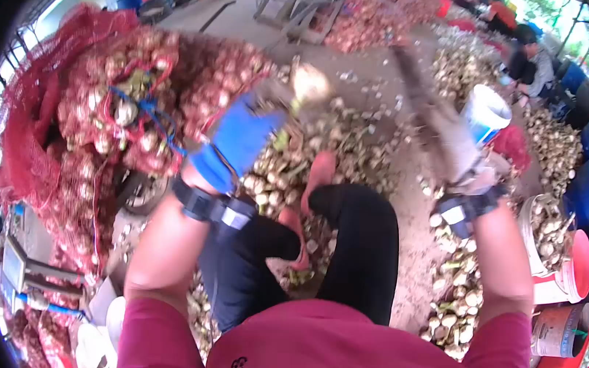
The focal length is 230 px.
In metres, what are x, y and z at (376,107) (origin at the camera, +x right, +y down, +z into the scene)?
(0.404, -0.394, 1.035)

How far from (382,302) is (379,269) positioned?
0.080 meters

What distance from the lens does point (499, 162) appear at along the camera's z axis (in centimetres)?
52.7

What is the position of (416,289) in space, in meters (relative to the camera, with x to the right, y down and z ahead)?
(0.439, 0.385, 0.662)

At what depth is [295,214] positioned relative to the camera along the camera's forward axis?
814mm

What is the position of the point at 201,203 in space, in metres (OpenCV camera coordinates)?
(-0.106, 0.021, 0.239)

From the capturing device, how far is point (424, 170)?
2.875 ft

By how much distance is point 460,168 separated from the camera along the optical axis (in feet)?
0.785

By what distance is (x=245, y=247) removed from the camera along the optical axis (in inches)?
18.38

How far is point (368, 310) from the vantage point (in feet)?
1.366

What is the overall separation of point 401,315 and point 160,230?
77.5 cm

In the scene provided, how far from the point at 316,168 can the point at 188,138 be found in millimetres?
430

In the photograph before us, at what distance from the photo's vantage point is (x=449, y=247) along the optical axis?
683 millimetres

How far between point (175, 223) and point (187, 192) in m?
0.037

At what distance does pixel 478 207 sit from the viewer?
0.222 metres

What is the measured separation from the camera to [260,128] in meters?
0.235
